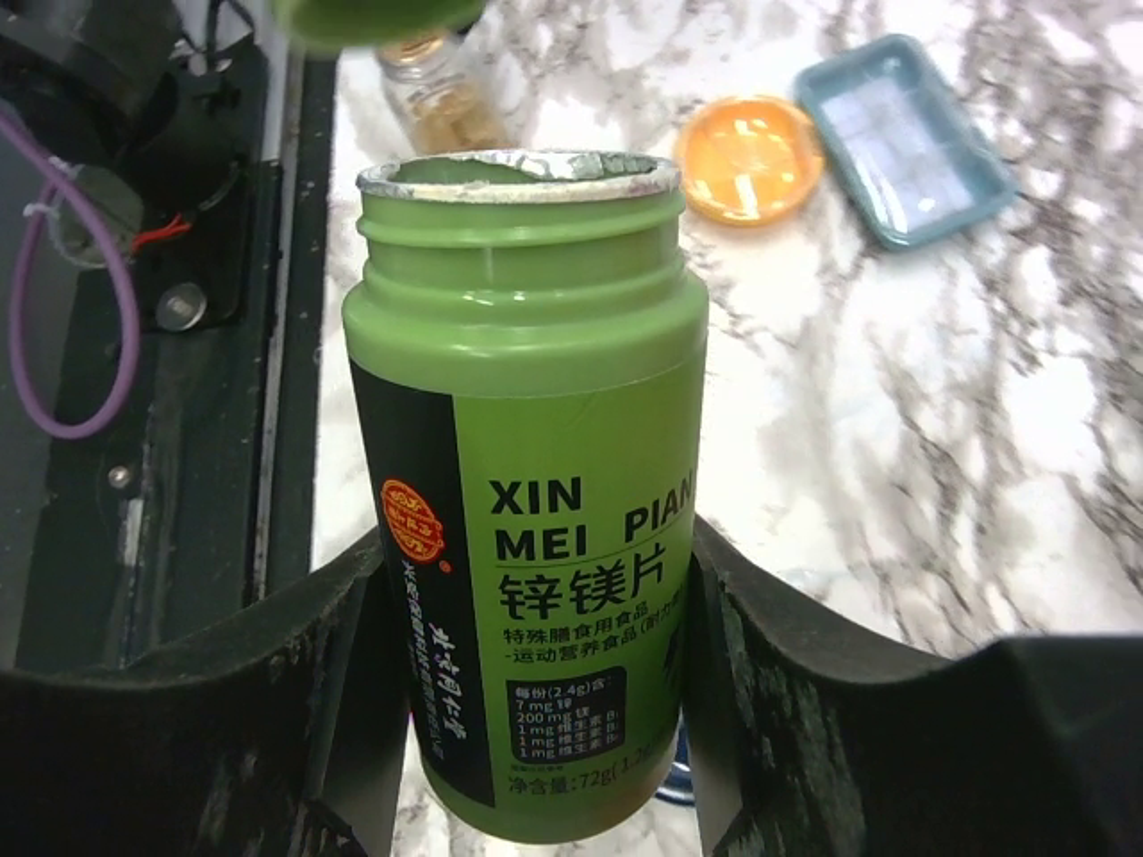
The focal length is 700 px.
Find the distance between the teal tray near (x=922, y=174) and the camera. 35.1 cm
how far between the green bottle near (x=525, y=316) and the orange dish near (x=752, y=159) 33.2 cm
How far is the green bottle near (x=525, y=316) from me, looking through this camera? 7.5 cm
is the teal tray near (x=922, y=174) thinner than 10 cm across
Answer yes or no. Yes
